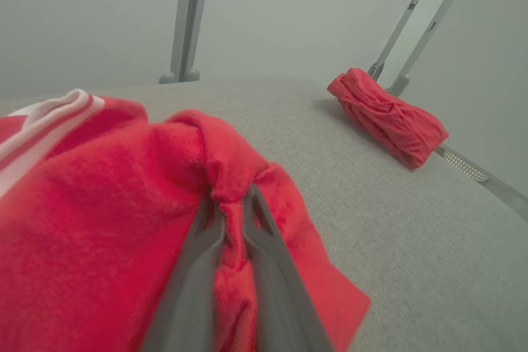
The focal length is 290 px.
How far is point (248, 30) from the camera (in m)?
0.745
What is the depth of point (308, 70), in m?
1.005
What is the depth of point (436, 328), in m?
0.201
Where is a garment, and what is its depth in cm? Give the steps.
Pixel: (407, 130)
Opposite edges: (342, 74), (431, 151)
Span in pixels = √((431 − 342)² + (151 − 74)²) = 118 px
Actual span ≈ 14.4 cm
Distance = focal length × actual span / span in pixels = 290 × 14.4 / 118 = 35.4 cm
